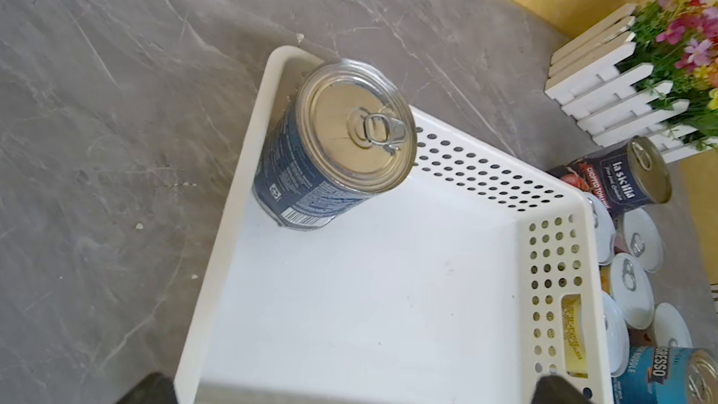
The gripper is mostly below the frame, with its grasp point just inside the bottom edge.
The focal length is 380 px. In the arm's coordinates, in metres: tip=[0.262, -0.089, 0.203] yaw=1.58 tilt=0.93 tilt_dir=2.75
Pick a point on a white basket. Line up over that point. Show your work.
White basket: at (373, 345)
Where the gripper would land: (215, 355)
Offset right in the picture ≈ 0.127 m
Offset up in the picture ≈ 0.004 m
Picture right, in the arm's axes = (cos(yaw), sin(yaw)) = (cos(1.58), sin(1.58)) = (-0.009, 1.000)
Picture up, in the arm's axes = (-sin(yaw), cos(yaw)) = (-1.000, -0.009)
Move = offset right · picture right + offset up · picture up = 0.127 · (-0.009, 1.000) + 0.004 · (-1.000, -0.009) = (-0.005, 0.127) m
Goal = tip + move = (0.262, -0.089) + (-0.005, 0.127) = (0.257, 0.038) m
Distance to move = √((-0.005)² + 0.127²) = 0.127 m
Lined up before moving (within 0.02 m)? 0.127 ≥ 0.02, so no
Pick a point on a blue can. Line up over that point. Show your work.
Blue can: at (676, 399)
Where the gripper would land: (215, 355)
Offset right in the picture ≈ 0.367 m
Offset up in the picture ≈ -0.037 m
Picture right, in the arm's axes = (cos(yaw), sin(yaw)) = (cos(1.58), sin(1.58)) = (-0.009, 1.000)
Picture up, in the arm's axes = (-sin(yaw), cos(yaw)) = (-1.000, -0.009)
Move = offset right · picture right + offset up · picture up = 0.367 · (-0.009, 1.000) + (-0.037) · (-1.000, -0.009) = (0.034, 0.367) m
Goal = tip + move = (0.262, -0.089) + (0.034, 0.367) = (0.296, 0.278) m
Distance to move = √(0.034² + 0.367²) = 0.369 m
Lined up before moving (within 0.02 m)? 0.369 ≥ 0.02, so no
